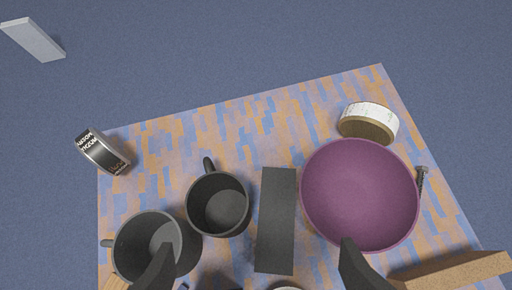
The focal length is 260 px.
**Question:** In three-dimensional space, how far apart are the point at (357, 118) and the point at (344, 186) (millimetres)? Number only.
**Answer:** 111

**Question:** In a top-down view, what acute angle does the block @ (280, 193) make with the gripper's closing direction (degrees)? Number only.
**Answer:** 83

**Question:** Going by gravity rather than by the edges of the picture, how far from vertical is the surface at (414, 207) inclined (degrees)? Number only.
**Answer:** 13

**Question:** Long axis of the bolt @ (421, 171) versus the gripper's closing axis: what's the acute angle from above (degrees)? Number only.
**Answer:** 66

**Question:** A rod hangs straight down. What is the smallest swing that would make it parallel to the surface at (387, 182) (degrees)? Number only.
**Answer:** 39

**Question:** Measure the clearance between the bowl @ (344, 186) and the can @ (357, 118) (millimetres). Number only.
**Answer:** 15

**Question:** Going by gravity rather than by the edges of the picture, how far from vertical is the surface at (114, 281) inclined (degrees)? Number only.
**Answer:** 90

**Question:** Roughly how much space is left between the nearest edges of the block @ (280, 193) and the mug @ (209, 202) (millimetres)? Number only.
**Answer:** 12

